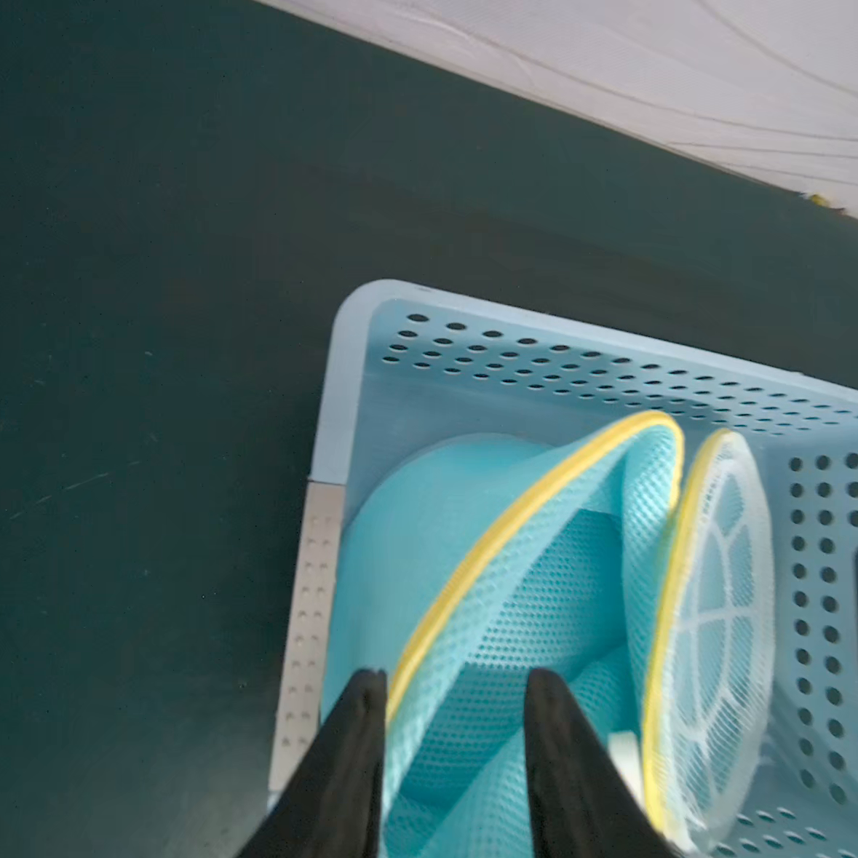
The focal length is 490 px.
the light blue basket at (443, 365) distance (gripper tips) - 14.7 cm
